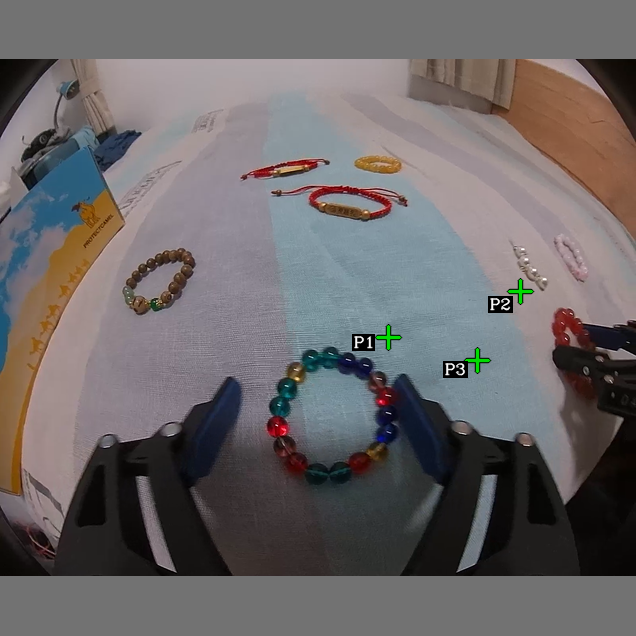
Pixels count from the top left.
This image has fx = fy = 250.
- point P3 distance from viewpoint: 5 in
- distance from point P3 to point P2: 3 in
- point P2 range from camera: 6 in
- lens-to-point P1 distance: 5 in
